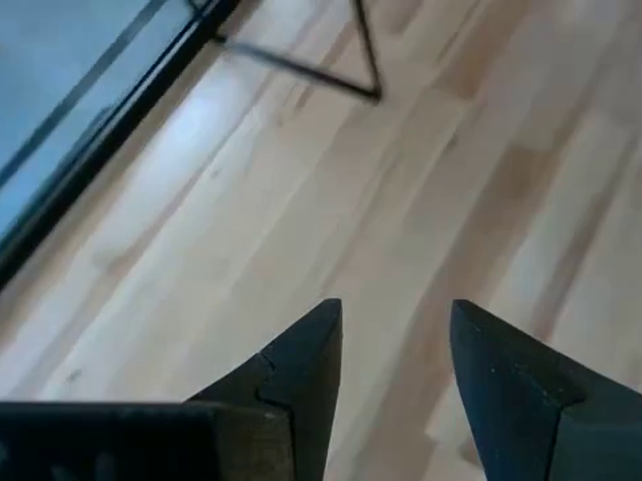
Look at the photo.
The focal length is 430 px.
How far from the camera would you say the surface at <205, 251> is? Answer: ~14.6 inches
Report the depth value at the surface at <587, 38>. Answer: ~14.0 inches
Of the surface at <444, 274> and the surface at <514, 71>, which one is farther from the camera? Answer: the surface at <514, 71>
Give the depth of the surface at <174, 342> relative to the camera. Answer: ~13.7 inches
